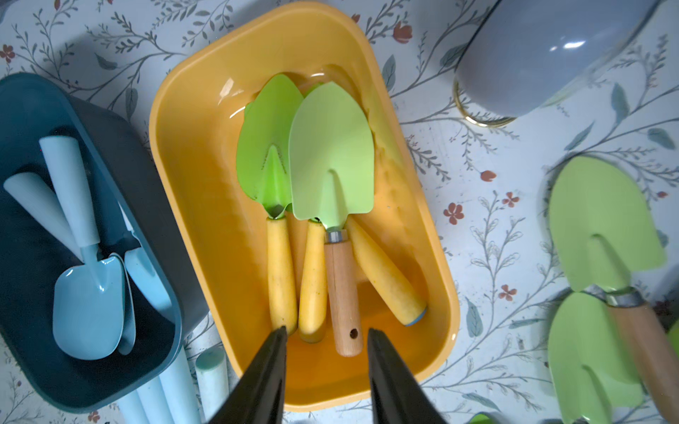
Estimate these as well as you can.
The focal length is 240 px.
Q: Does the wooden handle at pixel (343, 292) measure wider than 1 cm across?
A: Yep.
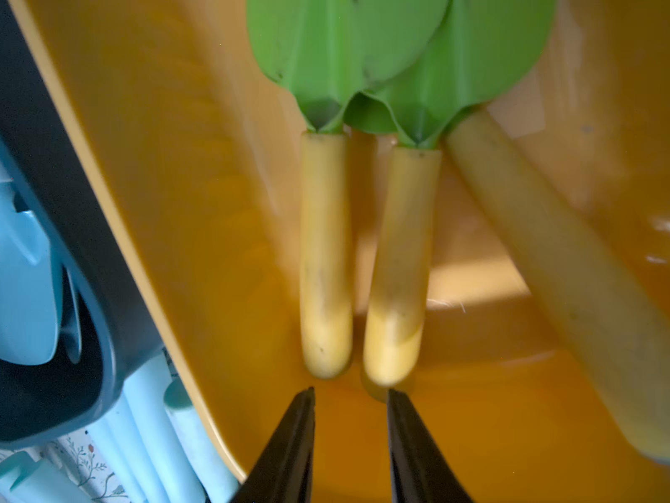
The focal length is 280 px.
Q: Does the yellow handle at pixel (398, 296) measure wider than 1 cm across?
A: Yep.
